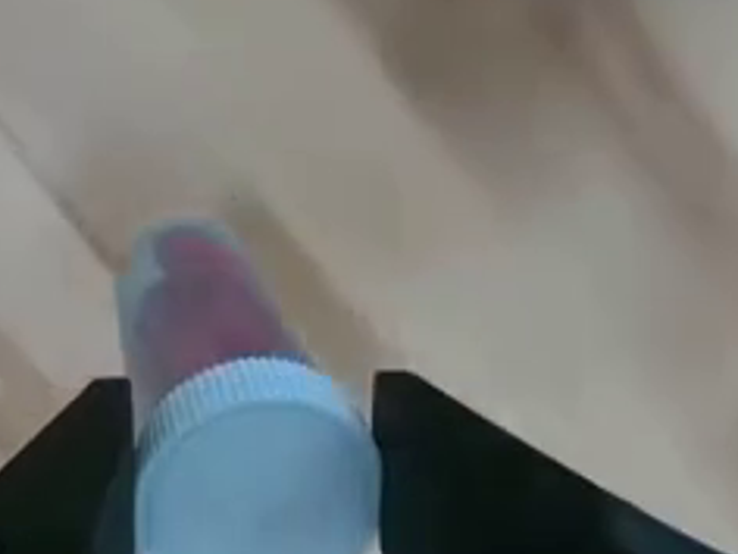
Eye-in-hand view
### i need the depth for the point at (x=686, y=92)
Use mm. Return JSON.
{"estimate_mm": 275}

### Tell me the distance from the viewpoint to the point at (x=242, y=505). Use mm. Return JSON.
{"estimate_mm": 97}

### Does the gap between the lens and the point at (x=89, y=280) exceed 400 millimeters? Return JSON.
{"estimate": false}

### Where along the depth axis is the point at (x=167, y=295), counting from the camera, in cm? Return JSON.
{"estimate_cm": 13.3}

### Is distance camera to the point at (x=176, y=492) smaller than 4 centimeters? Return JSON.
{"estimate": false}

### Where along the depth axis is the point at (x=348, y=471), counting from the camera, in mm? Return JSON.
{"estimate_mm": 99}

